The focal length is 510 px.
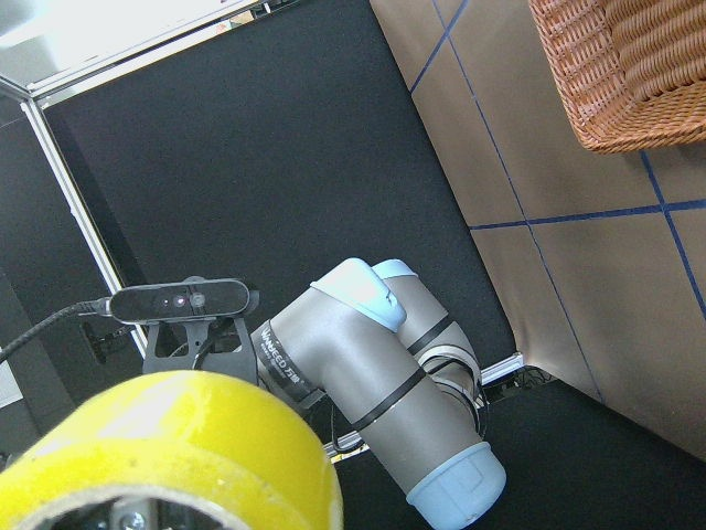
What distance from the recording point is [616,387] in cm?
94.8

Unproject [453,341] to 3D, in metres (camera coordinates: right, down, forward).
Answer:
(0.126, 0.099, 0.646)

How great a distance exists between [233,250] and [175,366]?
1.12m

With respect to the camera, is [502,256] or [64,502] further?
[502,256]

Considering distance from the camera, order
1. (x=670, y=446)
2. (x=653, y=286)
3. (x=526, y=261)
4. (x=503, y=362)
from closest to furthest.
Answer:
(x=653, y=286), (x=670, y=446), (x=526, y=261), (x=503, y=362)

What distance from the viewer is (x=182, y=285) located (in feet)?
1.04

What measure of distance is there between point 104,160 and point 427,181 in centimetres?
87.8

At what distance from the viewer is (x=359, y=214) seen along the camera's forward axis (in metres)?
1.42

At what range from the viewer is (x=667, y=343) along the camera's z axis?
725 mm

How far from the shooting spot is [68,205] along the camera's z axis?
134.0 centimetres

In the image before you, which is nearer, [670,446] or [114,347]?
[670,446]

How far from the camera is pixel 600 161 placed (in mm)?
687

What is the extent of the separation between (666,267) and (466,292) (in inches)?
31.50

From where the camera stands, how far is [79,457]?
0.15 meters

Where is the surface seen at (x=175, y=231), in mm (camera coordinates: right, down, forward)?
(-489, -88, 1399)

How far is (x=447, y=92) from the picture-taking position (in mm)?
1113

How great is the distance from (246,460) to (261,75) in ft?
4.44

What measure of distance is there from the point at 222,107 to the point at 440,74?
0.61 m

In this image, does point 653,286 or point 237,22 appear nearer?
point 653,286

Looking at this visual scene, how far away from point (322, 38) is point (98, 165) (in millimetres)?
693

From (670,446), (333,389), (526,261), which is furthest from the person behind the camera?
(526,261)

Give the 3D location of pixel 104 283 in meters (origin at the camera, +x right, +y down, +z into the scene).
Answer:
(-0.669, 0.053, 1.364)

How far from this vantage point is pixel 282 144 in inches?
54.81
